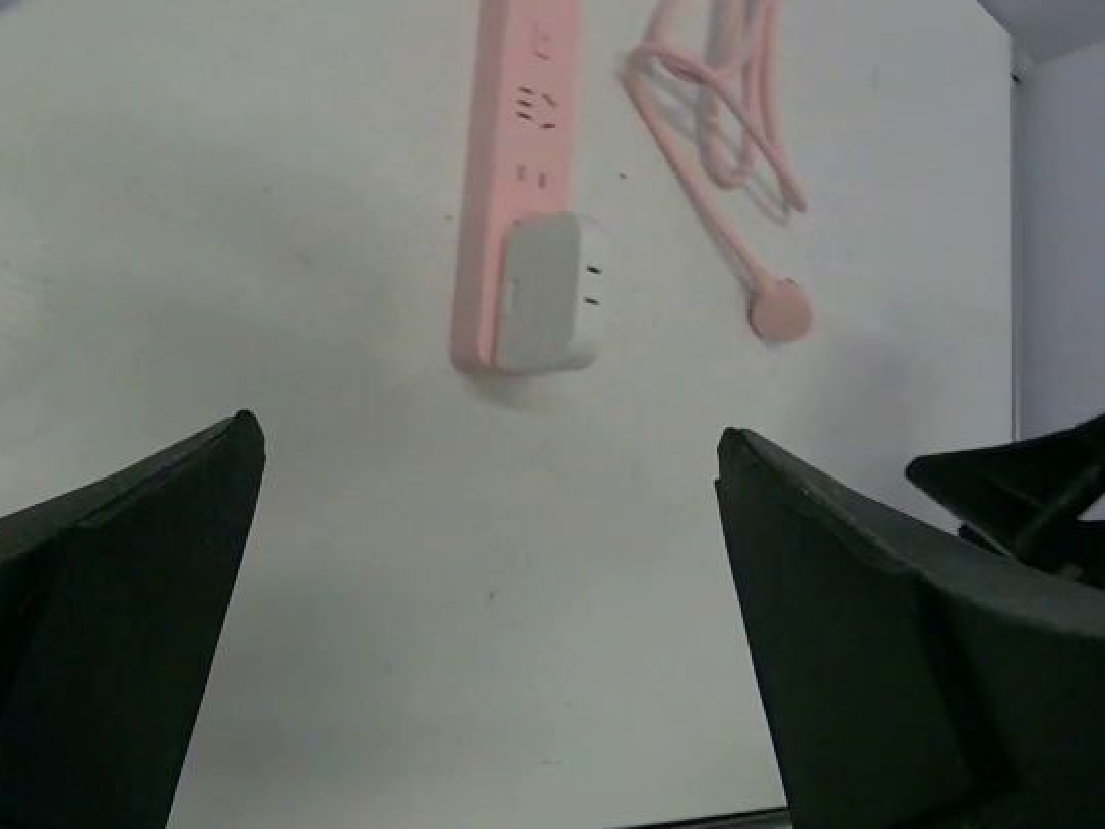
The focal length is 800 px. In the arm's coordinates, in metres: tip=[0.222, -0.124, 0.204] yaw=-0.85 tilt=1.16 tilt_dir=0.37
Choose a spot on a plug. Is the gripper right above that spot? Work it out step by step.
Plug: pixel (551, 330)
Spot straight below the gripper: (189, 454)
Error right in the image ≈ 0.116 m
Error up in the image ≈ 0.052 m
Image right, in the arm's axes = (cos(yaw), sin(yaw)) = (cos(-0.85), sin(-0.85)) = (0.660, -0.751)
Image up, in the arm's axes = (-sin(yaw), cos(yaw)) = (0.751, 0.660)
Move = error right · image right + error up · image up = 0.116 · (0.660, -0.751) + 0.052 · (0.751, 0.660) = (0.116, -0.053) m
Target = tip + move = (0.222, -0.124) + (0.116, -0.053) = (0.338, -0.177) m
Length of the move = √(0.116² + (-0.053)²) = 0.128 m
Lined up (within 0.02 m)? 0.128 ≥ 0.02, so no
